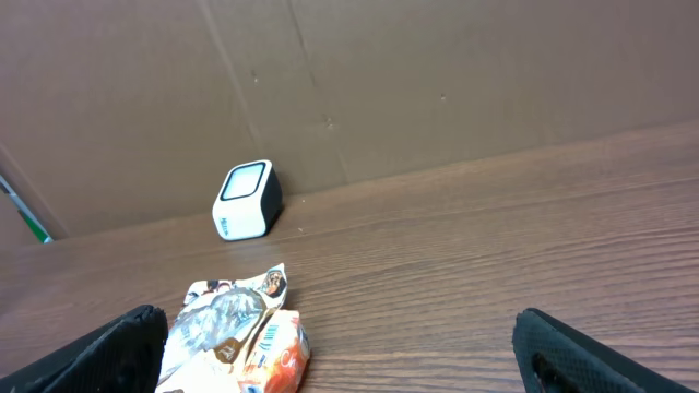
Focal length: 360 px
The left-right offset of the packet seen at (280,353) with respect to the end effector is 0.054 meters left.
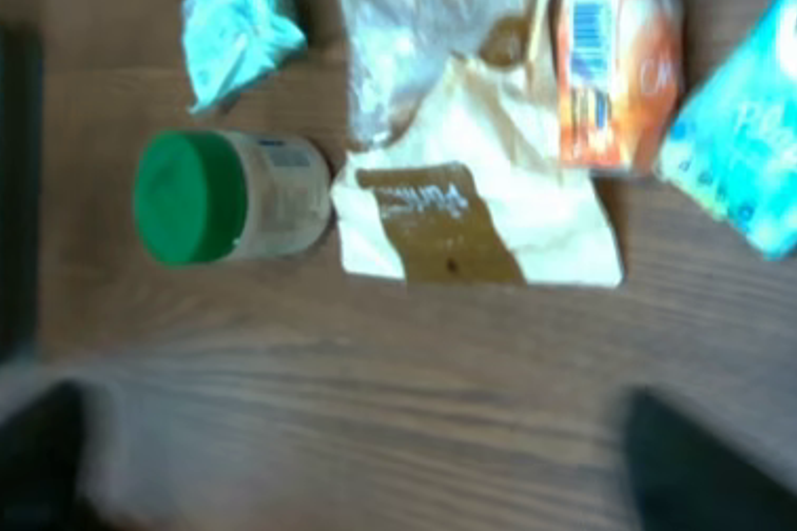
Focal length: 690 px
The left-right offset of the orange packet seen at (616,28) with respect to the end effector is 0.078 meters right.
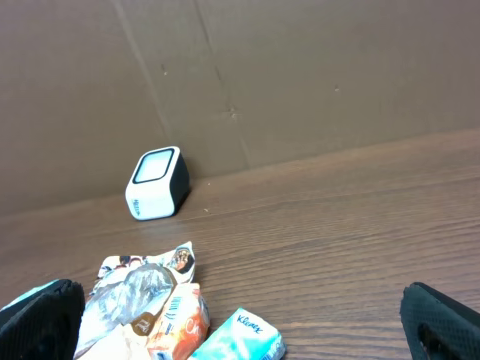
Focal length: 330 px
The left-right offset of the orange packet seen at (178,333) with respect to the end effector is 0.059 meters left.
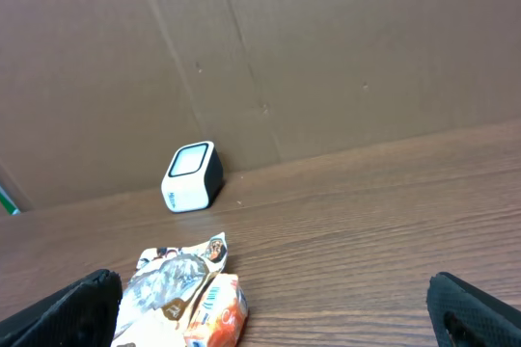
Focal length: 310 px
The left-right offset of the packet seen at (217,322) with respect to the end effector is 0.056 meters left.
